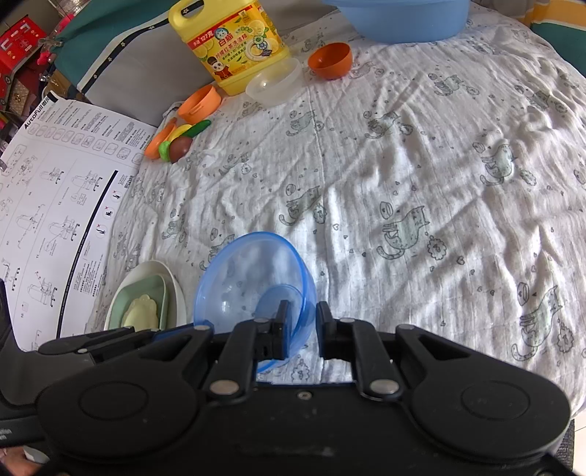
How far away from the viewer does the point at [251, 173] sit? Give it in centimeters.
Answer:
31.7 cm
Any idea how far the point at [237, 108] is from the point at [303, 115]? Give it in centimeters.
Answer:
16.3 cm
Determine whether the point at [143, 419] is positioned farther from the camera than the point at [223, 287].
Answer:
no
